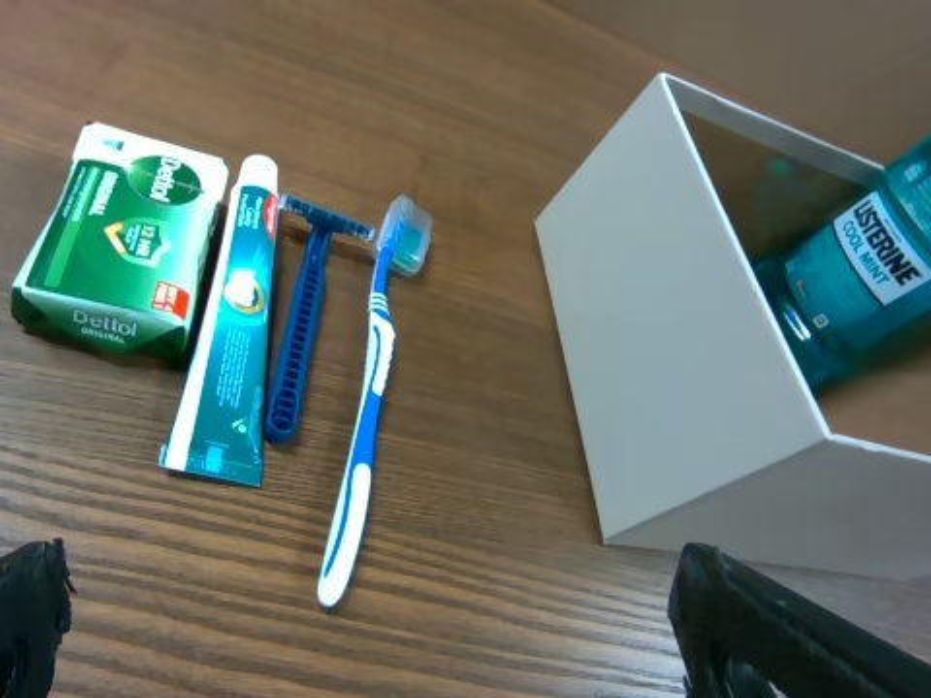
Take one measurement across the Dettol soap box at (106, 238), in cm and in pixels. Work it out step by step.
Real size ≈ 5.2 cm
Edge pixels: (49, 222), (202, 266)
Size in pixels = √((202 - 49)² + (266 - 222)²) = 159 px
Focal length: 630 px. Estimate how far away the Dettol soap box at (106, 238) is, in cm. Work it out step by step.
Distance from the camera = focal length · real size / size in pixels = 630 · 5.2 / 159 = 20.6 cm
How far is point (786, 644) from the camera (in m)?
0.07
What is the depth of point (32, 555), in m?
0.09
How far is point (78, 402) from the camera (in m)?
0.21
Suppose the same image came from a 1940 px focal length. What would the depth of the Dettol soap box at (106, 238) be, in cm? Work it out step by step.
Distance from the camera = focal length · real size / size in pixels = 1940 · 5.2 / 159 = 63.4 cm
